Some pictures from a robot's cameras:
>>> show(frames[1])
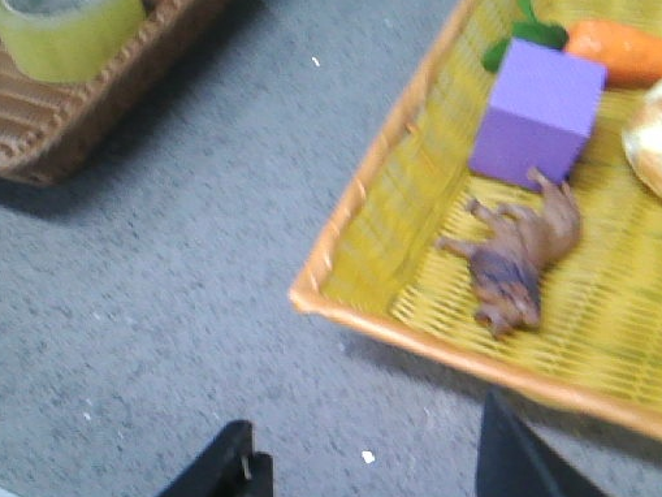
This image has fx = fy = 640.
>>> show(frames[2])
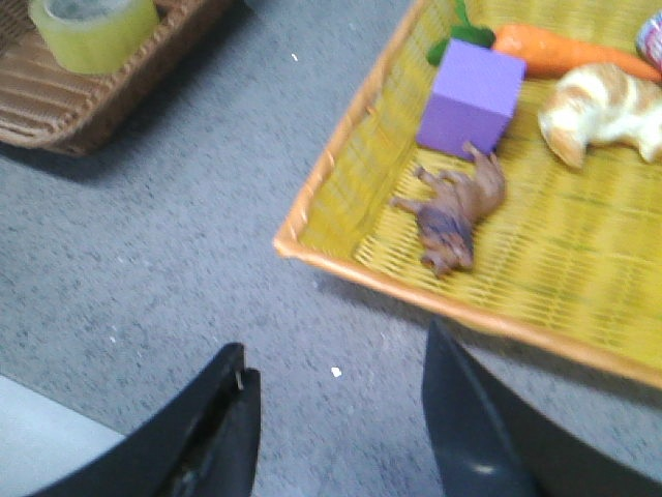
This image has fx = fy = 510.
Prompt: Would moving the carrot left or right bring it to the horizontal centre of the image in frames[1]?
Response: Left

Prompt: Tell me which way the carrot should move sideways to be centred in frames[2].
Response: Left

